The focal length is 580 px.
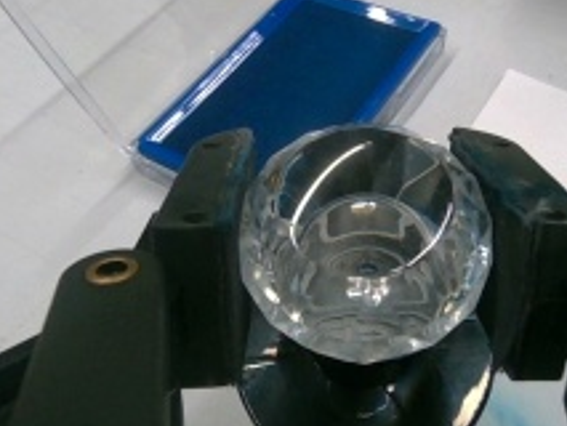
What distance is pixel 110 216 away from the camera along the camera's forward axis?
0.253 m

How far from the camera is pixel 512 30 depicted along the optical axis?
291 millimetres

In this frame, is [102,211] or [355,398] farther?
[102,211]

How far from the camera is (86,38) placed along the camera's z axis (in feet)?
0.792

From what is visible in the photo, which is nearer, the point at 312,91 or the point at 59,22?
the point at 59,22

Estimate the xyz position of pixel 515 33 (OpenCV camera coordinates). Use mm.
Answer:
(119, -92, 289)

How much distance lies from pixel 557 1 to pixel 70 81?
24.8cm

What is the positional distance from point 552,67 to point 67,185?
0.234m

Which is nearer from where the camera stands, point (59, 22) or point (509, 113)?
point (59, 22)

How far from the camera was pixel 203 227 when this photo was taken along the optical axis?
0.259ft

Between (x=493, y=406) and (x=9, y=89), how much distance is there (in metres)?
0.280

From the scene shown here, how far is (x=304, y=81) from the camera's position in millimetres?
266

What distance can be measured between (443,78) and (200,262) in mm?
228

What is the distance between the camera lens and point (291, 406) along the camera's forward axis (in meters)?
0.101

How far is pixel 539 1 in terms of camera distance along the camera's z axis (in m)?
0.301

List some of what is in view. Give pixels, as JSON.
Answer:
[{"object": "faceted clear knob", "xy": [366, 246]}]

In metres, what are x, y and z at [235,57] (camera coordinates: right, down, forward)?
(-0.023, -0.075, 0.280)

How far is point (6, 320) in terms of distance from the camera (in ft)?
0.755
